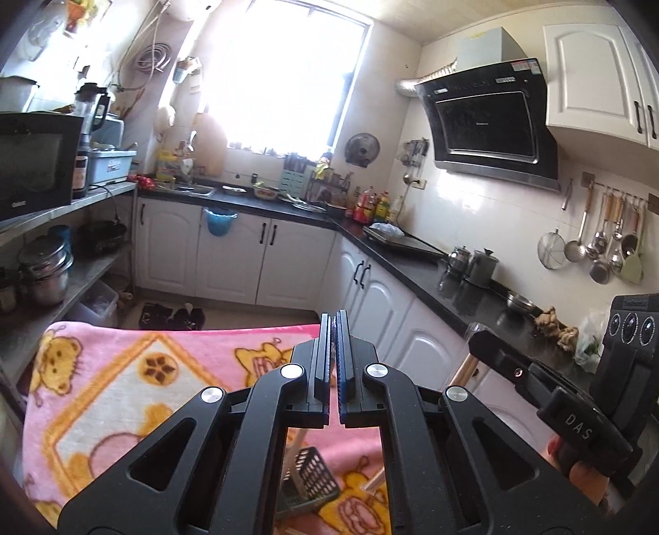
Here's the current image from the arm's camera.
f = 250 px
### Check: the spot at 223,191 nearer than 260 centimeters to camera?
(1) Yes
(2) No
1

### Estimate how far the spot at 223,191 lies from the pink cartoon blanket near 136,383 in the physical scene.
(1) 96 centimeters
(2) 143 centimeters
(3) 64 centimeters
2

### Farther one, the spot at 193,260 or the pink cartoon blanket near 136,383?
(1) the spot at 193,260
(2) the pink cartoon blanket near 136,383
1

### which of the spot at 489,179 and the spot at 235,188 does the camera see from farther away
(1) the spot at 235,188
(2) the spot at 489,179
1

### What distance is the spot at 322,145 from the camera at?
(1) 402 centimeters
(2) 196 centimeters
2

